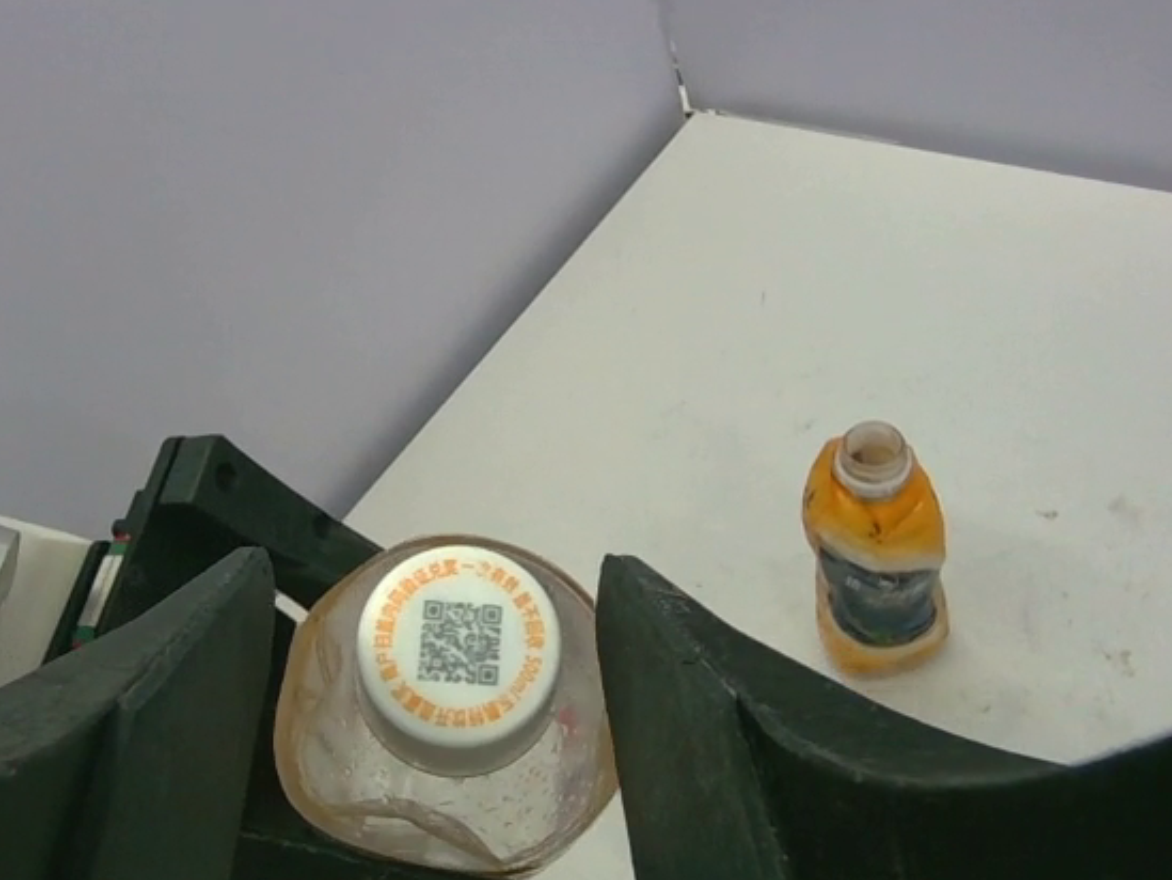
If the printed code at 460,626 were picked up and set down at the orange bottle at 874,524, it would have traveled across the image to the right.
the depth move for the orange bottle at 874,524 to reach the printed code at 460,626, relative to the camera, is closer
